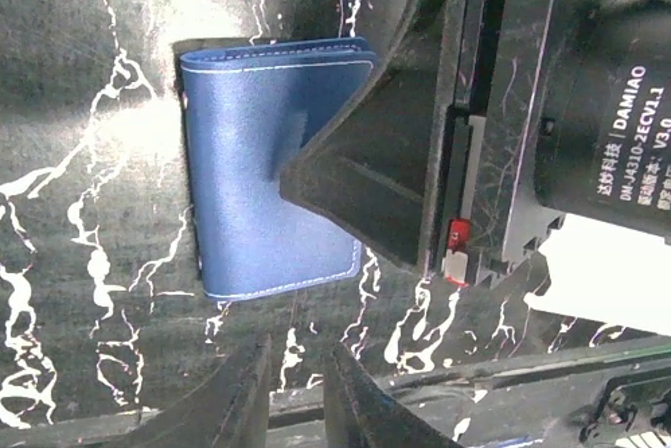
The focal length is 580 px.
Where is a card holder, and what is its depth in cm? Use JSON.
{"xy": [264, 93], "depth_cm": 21.8}
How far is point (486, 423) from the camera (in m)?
0.427
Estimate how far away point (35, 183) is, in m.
0.221
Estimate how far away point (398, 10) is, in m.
0.231
